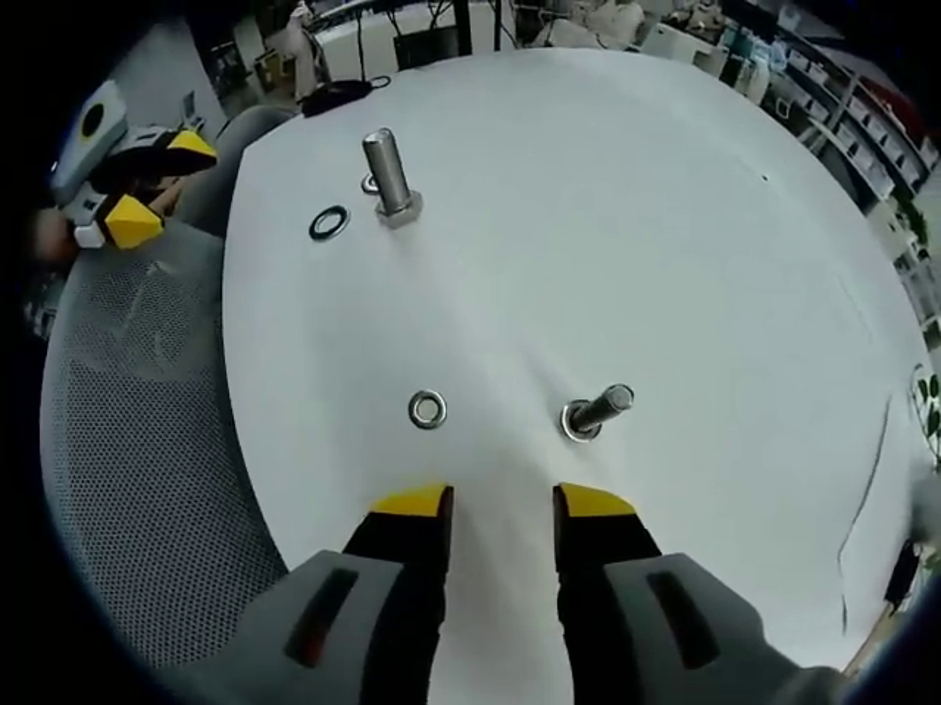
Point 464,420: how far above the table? 0.0 cm
